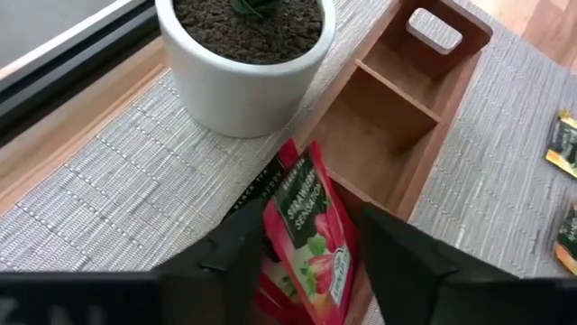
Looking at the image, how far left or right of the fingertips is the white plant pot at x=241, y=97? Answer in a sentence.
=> Lining my fingers up with the white plant pot takes a sideways move of 3.7cm left.
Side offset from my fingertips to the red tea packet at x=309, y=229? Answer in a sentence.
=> The left/right displacement of the red tea packet at x=309, y=229 relative to the tool tip is 0.2cm left.
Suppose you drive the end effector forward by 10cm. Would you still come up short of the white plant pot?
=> no
